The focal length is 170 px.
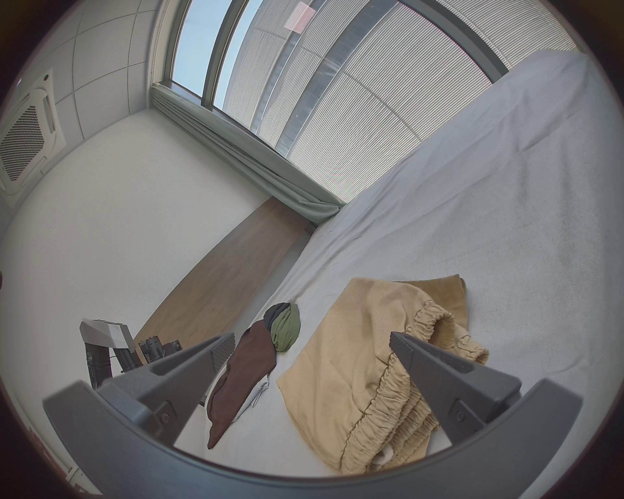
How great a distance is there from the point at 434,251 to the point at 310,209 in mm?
1086

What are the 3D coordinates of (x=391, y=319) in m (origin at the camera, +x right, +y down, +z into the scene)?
(0.087, 0.076, 0.164)

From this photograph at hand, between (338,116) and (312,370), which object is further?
(338,116)

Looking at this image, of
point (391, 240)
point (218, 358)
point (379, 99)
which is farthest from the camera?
point (379, 99)

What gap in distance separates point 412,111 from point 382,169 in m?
0.405

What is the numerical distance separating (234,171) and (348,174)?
0.992 meters

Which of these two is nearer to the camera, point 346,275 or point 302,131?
point 346,275

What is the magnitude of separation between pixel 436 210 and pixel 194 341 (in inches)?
44.73

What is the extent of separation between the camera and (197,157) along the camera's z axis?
3.976ft

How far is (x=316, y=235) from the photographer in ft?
3.982

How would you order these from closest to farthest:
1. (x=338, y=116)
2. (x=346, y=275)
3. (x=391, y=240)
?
(x=391, y=240) → (x=346, y=275) → (x=338, y=116)

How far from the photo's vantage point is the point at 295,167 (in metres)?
1.134

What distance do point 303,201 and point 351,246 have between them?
0.799 metres

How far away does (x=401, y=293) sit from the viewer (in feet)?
0.600

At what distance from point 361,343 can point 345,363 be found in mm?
30

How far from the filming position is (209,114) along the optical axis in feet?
3.391

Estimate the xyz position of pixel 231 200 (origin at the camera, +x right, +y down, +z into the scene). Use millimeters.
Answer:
(-626, -389, 1224)

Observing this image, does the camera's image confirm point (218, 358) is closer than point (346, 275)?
Yes

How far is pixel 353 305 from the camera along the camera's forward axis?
25.7 cm

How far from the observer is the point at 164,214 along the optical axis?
924mm

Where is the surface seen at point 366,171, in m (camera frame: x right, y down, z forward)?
(0.367, -0.530, 1.039)

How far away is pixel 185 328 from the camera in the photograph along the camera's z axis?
73.1cm

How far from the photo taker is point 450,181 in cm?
28.6
